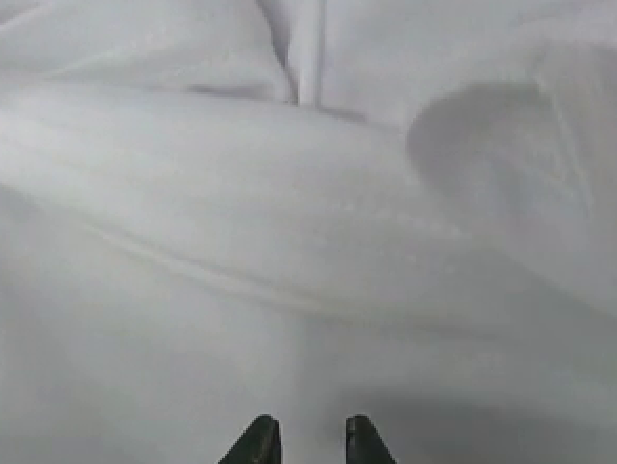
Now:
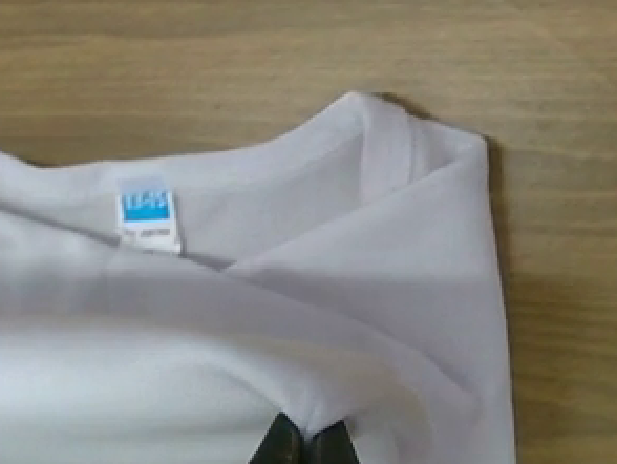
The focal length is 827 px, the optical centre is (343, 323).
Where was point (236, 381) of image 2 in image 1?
moved
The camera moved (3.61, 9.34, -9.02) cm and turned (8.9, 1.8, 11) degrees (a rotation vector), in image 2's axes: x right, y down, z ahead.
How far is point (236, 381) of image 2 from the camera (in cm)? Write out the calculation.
Same point in image 1: it moved, so can't triangulate
Depth: about 15.6 cm
